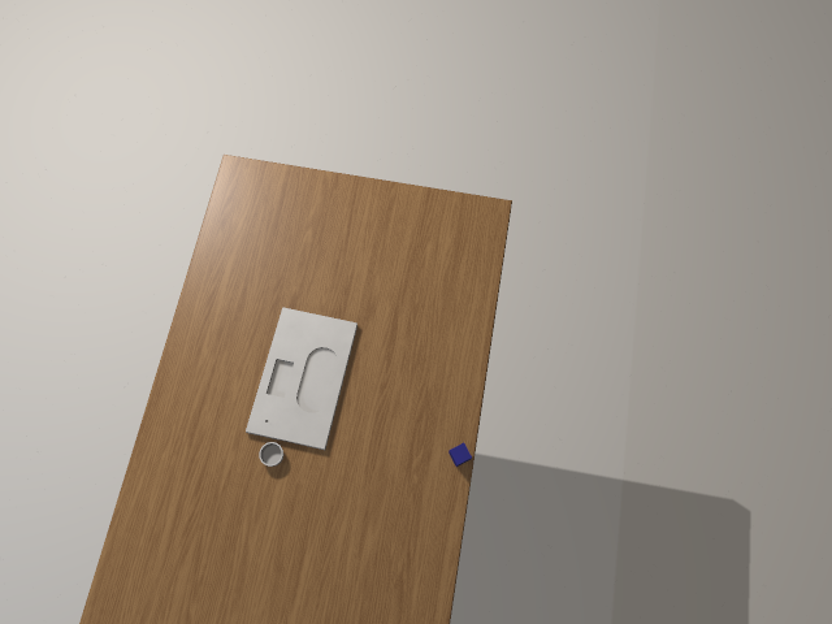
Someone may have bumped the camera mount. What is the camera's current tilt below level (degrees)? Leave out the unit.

71

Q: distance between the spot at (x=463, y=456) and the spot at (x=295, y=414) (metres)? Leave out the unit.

0.26

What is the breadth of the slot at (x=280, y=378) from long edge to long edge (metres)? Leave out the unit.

0.03

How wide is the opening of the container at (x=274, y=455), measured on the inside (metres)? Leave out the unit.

0.03

